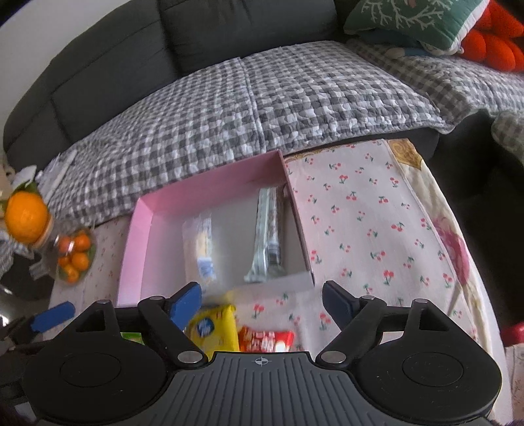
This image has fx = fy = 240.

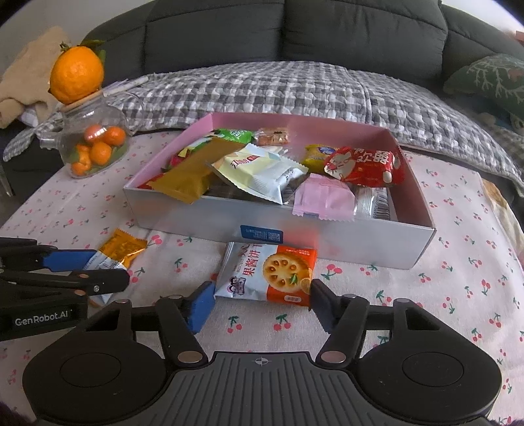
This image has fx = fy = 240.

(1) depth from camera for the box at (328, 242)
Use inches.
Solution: 6.6 inches
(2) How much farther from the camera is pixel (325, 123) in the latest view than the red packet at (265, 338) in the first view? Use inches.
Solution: 2.8 inches
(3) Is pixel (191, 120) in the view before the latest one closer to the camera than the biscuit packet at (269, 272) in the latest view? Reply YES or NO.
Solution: NO
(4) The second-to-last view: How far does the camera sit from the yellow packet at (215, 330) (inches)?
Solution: 9.1 inches
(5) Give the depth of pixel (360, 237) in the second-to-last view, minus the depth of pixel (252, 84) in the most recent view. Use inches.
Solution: -3.1 inches
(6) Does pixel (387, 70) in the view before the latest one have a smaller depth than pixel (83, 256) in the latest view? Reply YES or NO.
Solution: NO
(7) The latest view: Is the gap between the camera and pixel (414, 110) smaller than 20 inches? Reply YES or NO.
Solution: YES
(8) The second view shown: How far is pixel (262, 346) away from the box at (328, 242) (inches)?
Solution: 3.3 inches
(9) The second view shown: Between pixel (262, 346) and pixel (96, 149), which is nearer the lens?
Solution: Pixel (262, 346)
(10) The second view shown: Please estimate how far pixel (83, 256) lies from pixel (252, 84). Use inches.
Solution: 13.7 inches
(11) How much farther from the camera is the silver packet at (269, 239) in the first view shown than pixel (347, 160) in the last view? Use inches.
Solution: 3.1 inches
